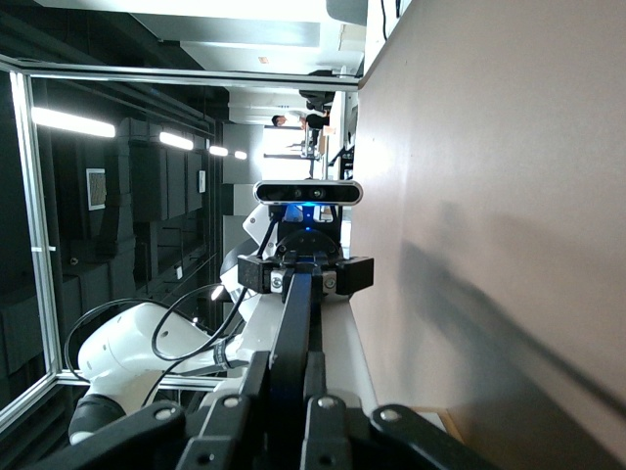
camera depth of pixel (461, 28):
41.1cm
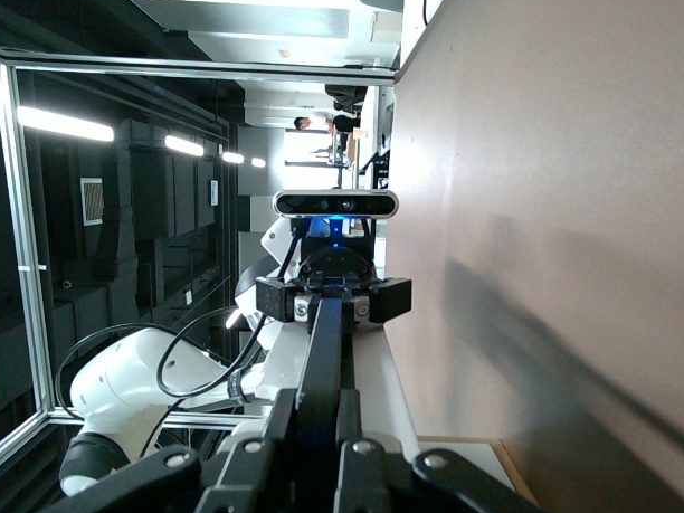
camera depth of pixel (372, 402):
19.4cm
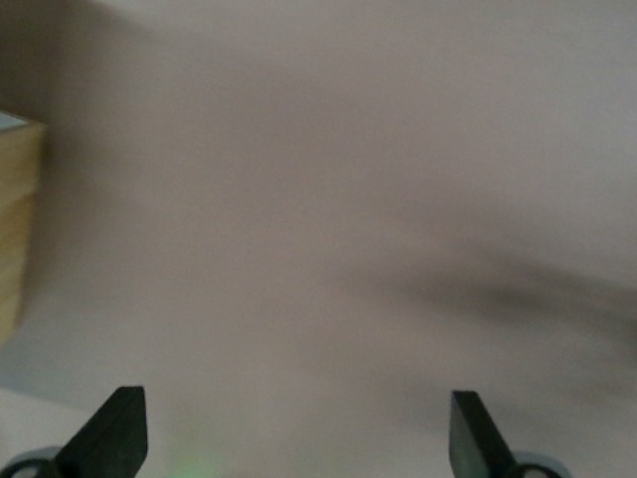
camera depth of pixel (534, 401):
61.0cm
